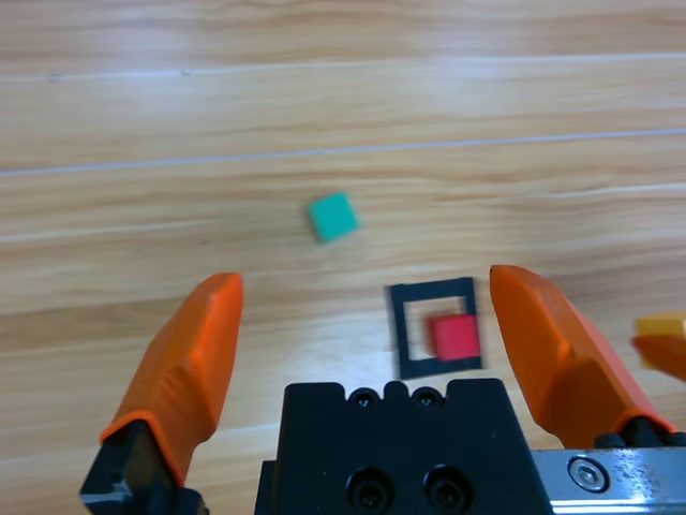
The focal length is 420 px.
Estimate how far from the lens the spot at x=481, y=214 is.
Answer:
The depth is 47.8 cm.
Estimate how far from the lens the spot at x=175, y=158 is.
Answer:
The depth is 44.7 cm.
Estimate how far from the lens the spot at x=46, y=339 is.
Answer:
The depth is 41.8 cm.
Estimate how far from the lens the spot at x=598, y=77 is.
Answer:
The depth is 50.8 cm.
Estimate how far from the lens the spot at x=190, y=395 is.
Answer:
The depth is 9.5 cm.
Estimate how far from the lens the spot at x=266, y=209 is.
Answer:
The depth is 45.2 cm.
